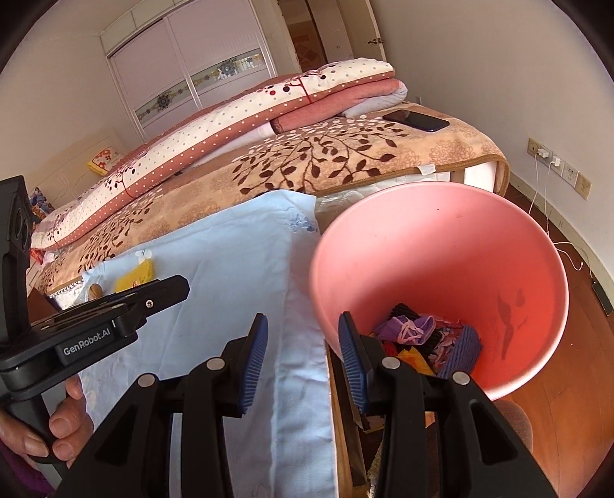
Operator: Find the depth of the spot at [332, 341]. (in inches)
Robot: 5.5
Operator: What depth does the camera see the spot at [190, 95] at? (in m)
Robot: 1.976
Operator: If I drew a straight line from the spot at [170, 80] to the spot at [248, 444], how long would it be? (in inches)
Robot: 117.9
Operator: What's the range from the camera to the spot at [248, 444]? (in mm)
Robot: 120
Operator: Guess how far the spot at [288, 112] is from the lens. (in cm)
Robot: 54.2
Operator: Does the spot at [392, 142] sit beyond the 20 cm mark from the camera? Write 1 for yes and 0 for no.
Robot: 1
